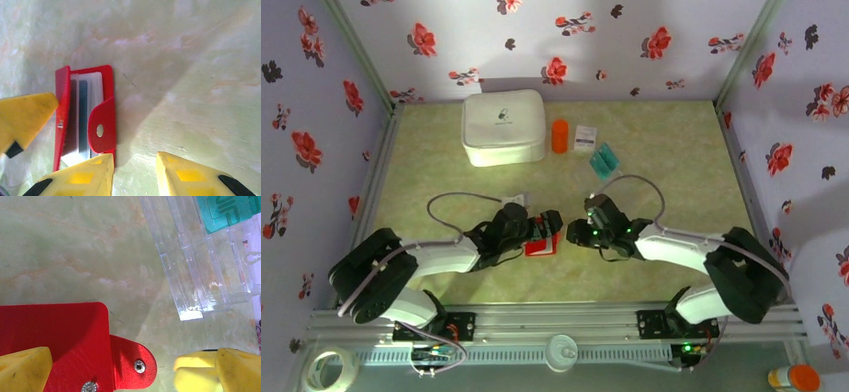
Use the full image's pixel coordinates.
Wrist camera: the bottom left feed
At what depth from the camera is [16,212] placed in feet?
0.384

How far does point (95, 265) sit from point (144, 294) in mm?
70

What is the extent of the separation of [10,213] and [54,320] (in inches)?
3.15

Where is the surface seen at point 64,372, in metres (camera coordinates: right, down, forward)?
(-0.044, 0.052, 0.109)

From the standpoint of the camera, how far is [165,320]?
0.215 m

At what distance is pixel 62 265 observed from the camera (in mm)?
134

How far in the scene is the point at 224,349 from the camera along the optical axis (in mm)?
90

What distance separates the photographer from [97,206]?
0.545 feet

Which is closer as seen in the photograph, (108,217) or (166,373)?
(108,217)

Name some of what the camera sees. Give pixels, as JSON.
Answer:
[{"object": "clear plastic sleeve", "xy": [198, 265]}]

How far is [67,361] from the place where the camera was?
4.38 inches

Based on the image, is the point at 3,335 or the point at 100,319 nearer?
the point at 3,335

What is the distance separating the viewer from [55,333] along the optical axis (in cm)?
11.1

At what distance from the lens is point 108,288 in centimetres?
16.2

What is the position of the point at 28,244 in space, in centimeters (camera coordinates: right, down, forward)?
(-7.4, -3.6, 11.9)

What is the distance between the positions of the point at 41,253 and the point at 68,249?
2.2 cm

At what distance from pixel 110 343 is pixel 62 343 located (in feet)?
0.133
